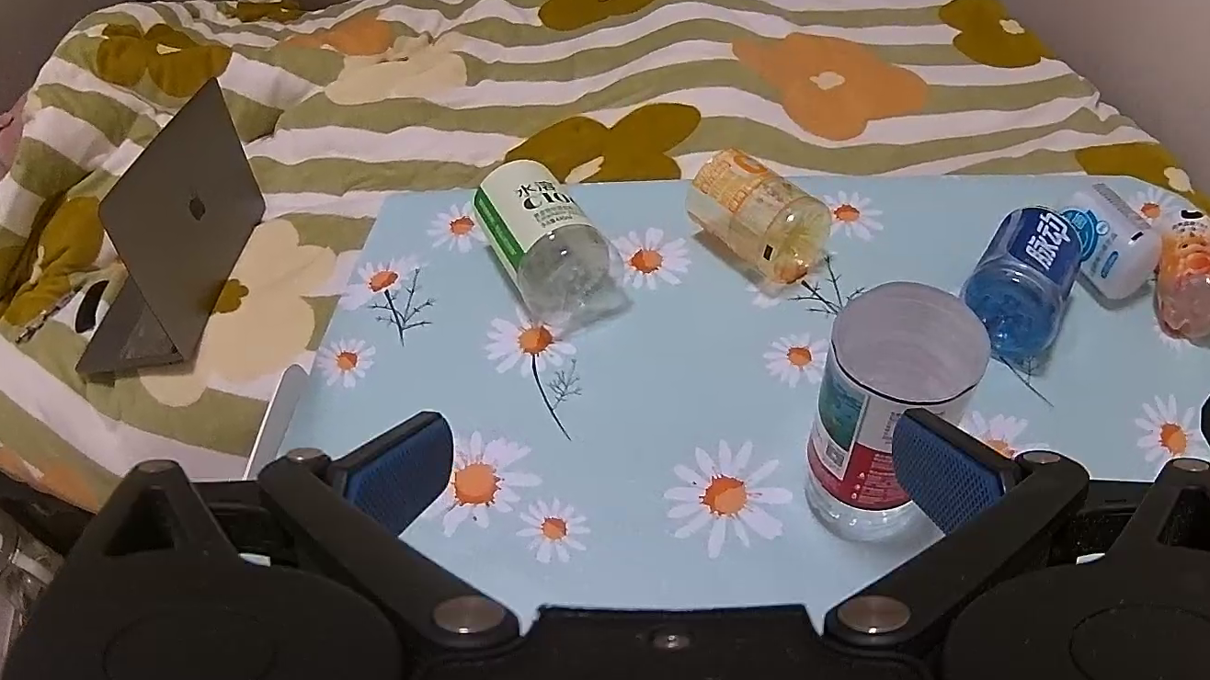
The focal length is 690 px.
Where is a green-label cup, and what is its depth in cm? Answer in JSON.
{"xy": [549, 241], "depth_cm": 39.3}
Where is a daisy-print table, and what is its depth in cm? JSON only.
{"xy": [650, 434], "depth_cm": 35.9}
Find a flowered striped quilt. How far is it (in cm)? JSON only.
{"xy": [687, 66], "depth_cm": 95.5}
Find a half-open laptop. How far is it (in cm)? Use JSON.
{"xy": [180, 213], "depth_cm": 64.2}
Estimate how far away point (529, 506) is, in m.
0.33
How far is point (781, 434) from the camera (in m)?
0.35
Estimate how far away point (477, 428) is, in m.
0.36
